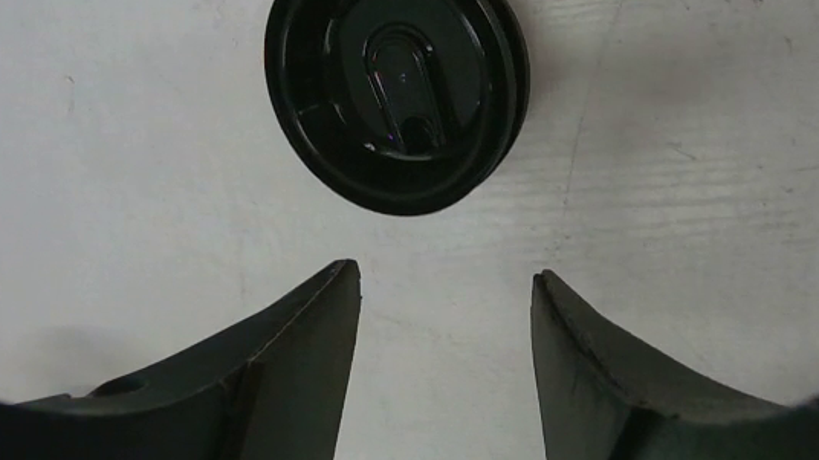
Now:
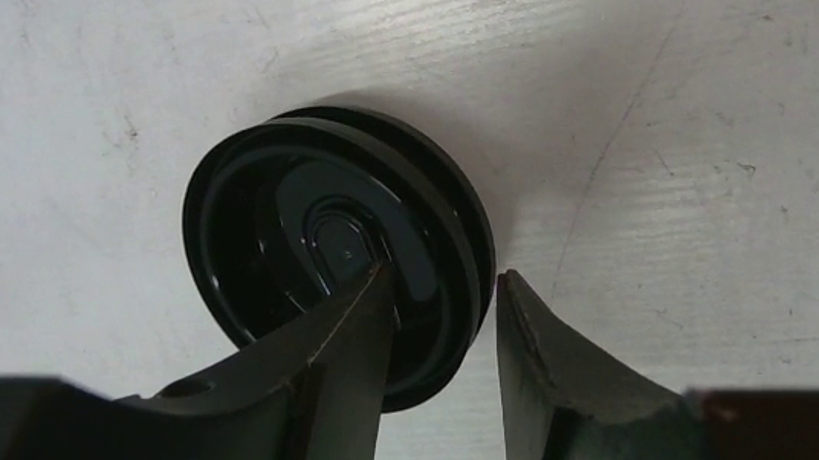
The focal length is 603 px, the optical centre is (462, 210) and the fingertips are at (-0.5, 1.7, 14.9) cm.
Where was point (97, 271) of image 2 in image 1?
[180, 120]
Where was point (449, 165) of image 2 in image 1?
out of view
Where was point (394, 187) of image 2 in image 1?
[459, 1]
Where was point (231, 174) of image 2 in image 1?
out of view
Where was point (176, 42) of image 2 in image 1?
out of view
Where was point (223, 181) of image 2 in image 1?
out of view
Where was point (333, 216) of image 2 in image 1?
[396, 39]
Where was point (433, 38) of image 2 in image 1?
out of view
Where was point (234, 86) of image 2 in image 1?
out of view
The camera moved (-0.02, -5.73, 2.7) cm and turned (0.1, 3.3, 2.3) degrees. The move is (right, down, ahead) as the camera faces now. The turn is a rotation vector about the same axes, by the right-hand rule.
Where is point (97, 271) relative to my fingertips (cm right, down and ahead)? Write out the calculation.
Match in image 1: (180, 120)
Lens distortion: small
With the camera's turn undone = (180, 120) rotated by (-0.1, -3.3, -2.3) degrees = (133, 131)
Disparity in y = 131 - 271 = -140 px
Pixels from centre = 131 - 210 = -79 px
Depth = (focal length · move down - pixels from centre · move ahead) / disparity = (603 · (-5.73) - (-79) · 2.7) / (-140) = (-3455.19 - (-213.3)) / (-140) = -3241.89 / (-140) = 23.2 cm
Right of the camera ≈ -14.3 cm
Down from the camera ≈ 2.4 cm
From the fingertips = (right, down, depth) - fingertips = (-14.3, 2.4, 23.2) - (-0.5, 1.7, 14.9) = (-13.8, 0.7, 8.3) cm
Between the fingers? no
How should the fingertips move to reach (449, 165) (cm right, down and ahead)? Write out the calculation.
Match in image 1: out of view, so can't triangulate
Depth ≈ 16.9 cm
Right of the camera = (x - centre x) · depth / focal length = (449 - 462) · 16.9 / 603 = -0.4 cm
Down from the camera = (y - centre y) · depth / focal length = (165 - 210) · 16.9 / 603 = -1.3 cm
From the fingertips = (right, down, depth) - fingertips = (-0.4, -1.3, 16.9) - (-0.5, 1.7, 14.9) = (0.1, -3.0, 2.0) cm
Between the fingers? no
